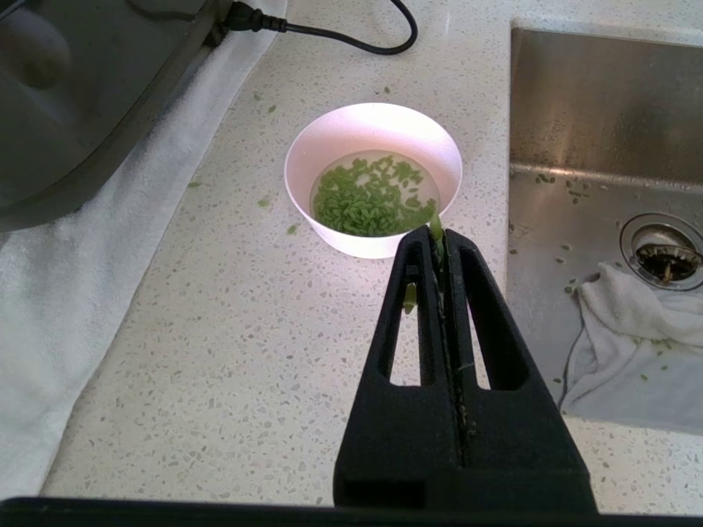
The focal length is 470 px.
- depth reading for the bowl seen at (362, 128): 0.349 m
- the surface at (619, 29) depth estimate: 0.456 m
- the surface at (419, 84) / the bowl seen at (362, 128) distance: 0.101 m
- farther item, the surface at (488, 58) vs the surface at (168, 313): the surface at (488, 58)
